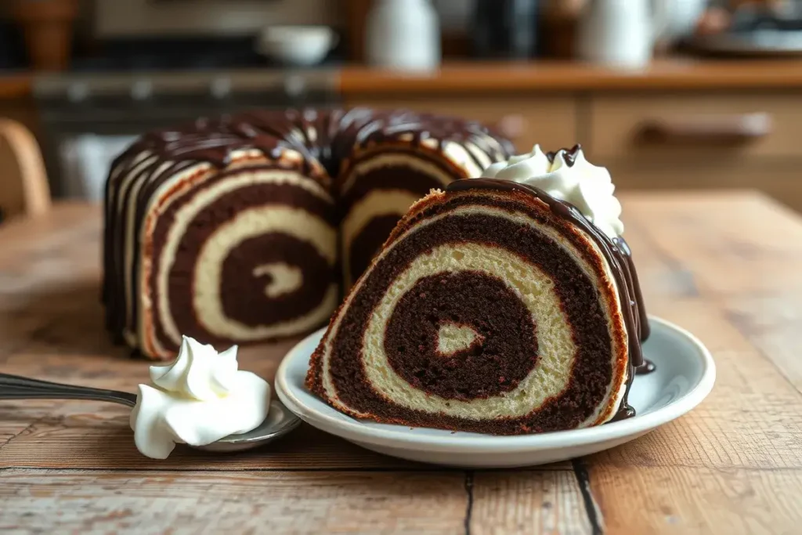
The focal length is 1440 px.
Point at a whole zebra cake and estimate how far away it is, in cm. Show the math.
Position in the image: (264, 218)
Opposite edges: (103, 285), (482, 128)
Span in pixels = sqrt((482 - 103)**2 + (285 - 128)**2) = 410 px
Actual span ~ 21.9 cm
Depth = focal length * actual span / span in pixels = 1440 * 21.9 / 410 = 76.9 cm
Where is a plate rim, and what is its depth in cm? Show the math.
Position in the image: (500, 440)
Opposite edges: (301, 418), (711, 389)
Span in pixels = sqrt((711 - 301)**2 + (418 - 389)**2) = 411 px
Actual span ~ 15.5 cm
Depth = focal length * actual span / span in pixels = 1440 * 15.5 / 411 = 54.3 cm
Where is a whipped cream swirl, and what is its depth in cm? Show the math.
Position in the image: (567, 184)
Opposite edges: (492, 164), (620, 207)
Span in pixels = sqrt((620 - 492)**2 + (207 - 164)**2) = 135 px
Actual span ~ 5.7 cm
Depth = focal length * actual span / span in pixels = 1440 * 5.7 / 135 = 60.8 cm
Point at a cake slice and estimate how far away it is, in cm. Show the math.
Position in the image: (494, 309)
Opposite edges: (321, 395), (624, 241)
Span in pixels = sqrt((624 - 321)**2 + (395 - 241)**2) = 340 px
Actual span ~ 13.6 cm
Depth = focal length * actual span / span in pixels = 1440 * 13.6 / 340 = 57.6 cm
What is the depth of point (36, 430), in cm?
60.6
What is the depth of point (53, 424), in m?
0.611
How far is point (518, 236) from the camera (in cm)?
56.7
